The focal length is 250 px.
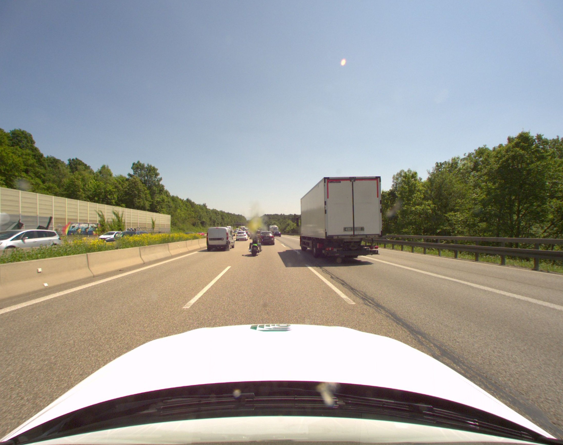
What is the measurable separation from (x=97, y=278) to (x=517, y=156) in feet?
80.7

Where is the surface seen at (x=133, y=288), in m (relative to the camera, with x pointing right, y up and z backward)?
(-4.15, -1.81, -6.63)

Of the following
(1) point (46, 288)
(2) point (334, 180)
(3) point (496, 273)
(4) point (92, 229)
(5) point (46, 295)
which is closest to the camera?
(5) point (46, 295)

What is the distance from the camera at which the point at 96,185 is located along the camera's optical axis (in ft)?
164

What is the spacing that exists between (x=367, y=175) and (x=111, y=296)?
10.3 m

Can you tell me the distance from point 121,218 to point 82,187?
10.4 meters

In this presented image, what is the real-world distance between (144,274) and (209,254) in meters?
7.54

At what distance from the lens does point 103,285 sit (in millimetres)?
6930

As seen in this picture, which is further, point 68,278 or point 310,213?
point 310,213

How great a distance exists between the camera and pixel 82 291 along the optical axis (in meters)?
6.16

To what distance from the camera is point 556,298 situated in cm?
564

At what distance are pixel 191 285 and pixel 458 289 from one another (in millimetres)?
7041

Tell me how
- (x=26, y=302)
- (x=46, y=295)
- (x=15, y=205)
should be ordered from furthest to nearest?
(x=15, y=205), (x=46, y=295), (x=26, y=302)

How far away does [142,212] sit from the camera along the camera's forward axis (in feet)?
169

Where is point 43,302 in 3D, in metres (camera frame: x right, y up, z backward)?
(-5.32, -1.77, -5.15)

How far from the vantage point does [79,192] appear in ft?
142

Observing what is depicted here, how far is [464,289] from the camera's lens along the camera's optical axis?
6393 mm

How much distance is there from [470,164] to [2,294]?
134ft

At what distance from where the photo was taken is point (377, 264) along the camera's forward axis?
1148cm

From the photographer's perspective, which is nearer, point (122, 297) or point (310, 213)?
point (122, 297)

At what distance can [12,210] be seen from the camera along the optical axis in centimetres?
2377

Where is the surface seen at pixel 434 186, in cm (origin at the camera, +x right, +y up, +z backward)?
(1654, 380, -2820)

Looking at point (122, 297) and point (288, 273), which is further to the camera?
point (288, 273)
